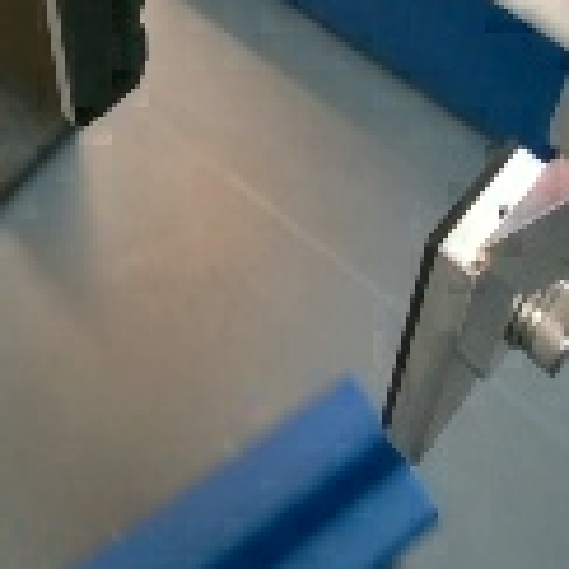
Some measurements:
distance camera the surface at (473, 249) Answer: 11.1 cm
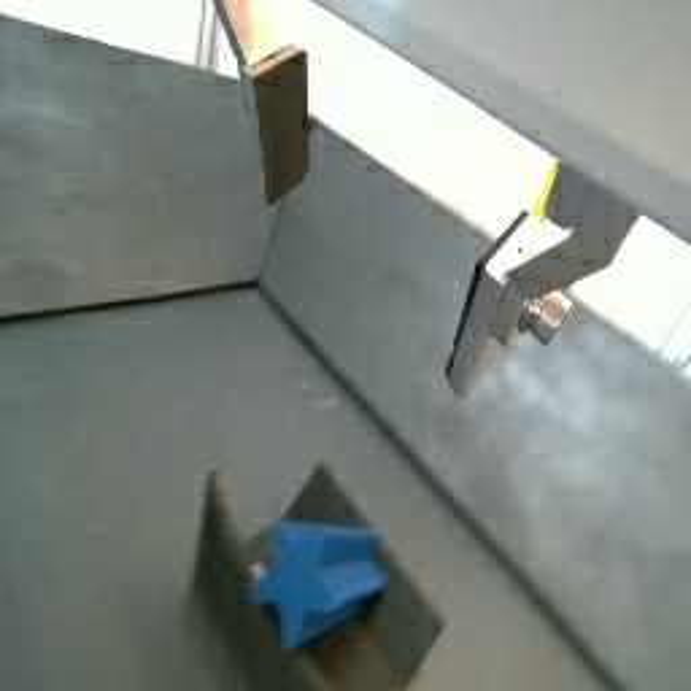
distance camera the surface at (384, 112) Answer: 64.3 cm
